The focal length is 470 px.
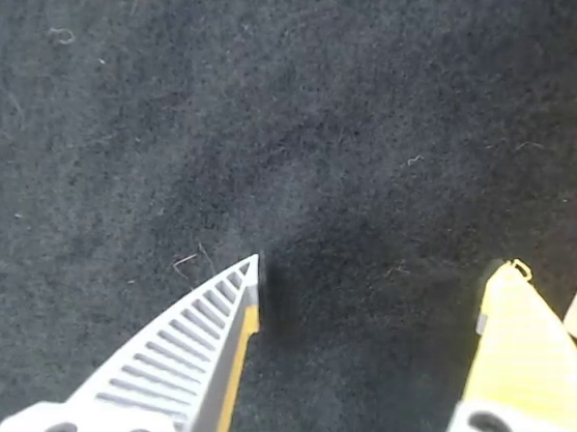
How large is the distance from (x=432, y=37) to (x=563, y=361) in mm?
78

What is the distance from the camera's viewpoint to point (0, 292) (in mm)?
126

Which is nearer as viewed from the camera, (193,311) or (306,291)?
(193,311)

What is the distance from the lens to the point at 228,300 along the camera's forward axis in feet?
0.361

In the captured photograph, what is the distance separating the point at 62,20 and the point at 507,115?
113mm

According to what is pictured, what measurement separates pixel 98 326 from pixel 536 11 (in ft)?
0.453

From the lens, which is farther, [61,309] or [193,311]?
[61,309]

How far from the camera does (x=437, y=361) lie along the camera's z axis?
0.130m

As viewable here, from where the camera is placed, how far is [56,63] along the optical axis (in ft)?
0.382

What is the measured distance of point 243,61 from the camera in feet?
0.384

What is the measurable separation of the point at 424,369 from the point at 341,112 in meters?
0.073

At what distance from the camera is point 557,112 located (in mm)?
119

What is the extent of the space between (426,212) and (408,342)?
35 millimetres

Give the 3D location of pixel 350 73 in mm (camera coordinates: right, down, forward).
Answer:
(16, -36, 117)

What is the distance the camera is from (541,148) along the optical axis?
0.121 m

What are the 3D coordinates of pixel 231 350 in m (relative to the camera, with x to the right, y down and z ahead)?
(-0.012, 0.028, 0.099)

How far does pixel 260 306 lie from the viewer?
127 millimetres

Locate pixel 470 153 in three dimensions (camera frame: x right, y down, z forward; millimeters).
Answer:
(47, -16, 121)

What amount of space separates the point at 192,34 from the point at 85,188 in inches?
1.87

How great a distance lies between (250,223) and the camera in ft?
0.405
